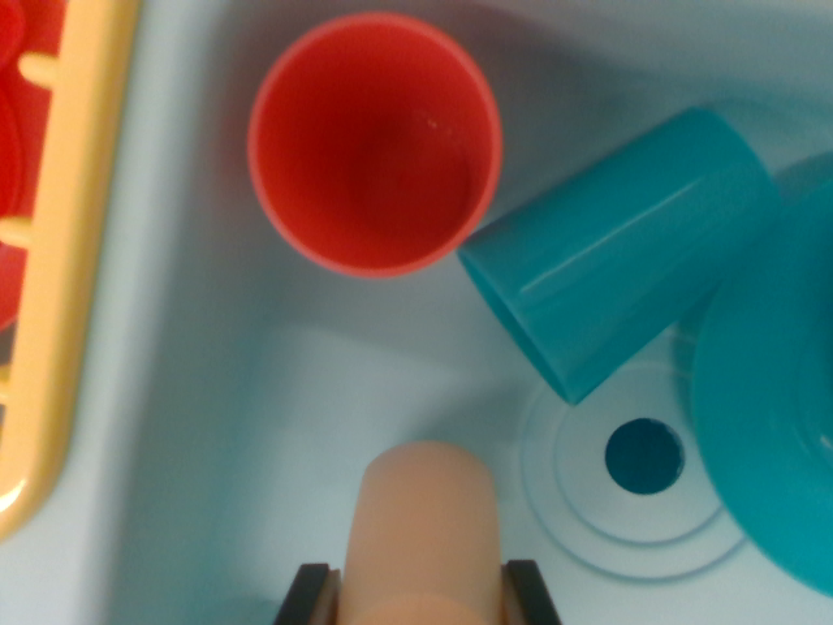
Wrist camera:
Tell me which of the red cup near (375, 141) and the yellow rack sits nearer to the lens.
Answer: the yellow rack
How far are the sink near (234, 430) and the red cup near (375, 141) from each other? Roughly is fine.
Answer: 3 inches
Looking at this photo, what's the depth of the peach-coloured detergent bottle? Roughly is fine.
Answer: 5 inches
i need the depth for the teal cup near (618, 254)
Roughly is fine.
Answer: 6 inches
